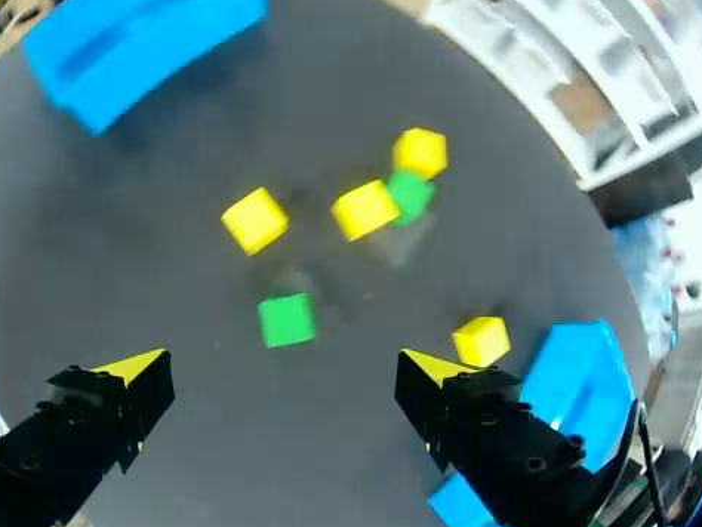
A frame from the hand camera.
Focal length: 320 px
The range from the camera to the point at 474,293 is 10.1 inches.
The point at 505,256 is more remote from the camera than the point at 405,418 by 1.5 inches.
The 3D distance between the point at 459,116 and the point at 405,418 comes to 11.1 inches.
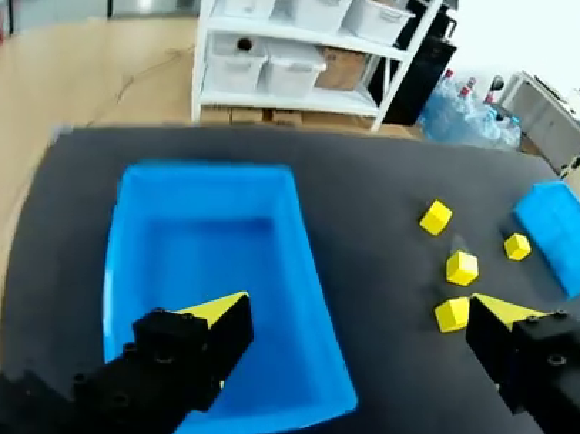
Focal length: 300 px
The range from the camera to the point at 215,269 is 11.7 inches.
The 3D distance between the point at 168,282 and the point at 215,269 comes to 2.0 inches.
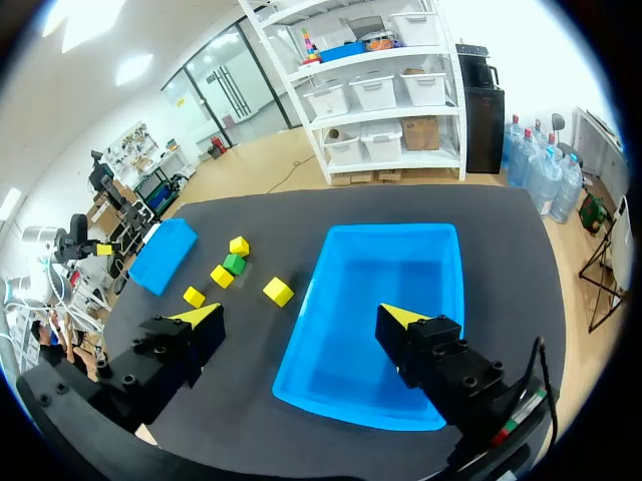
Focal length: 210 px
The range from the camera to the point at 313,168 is 83.2 inches.
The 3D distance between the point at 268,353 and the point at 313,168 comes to 79.9 inches.
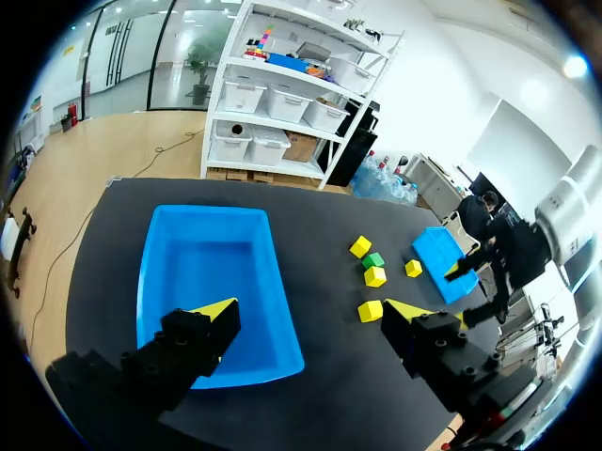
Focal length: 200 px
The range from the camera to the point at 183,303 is 8.5 inches.
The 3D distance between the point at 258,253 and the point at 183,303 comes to 5.4 inches.
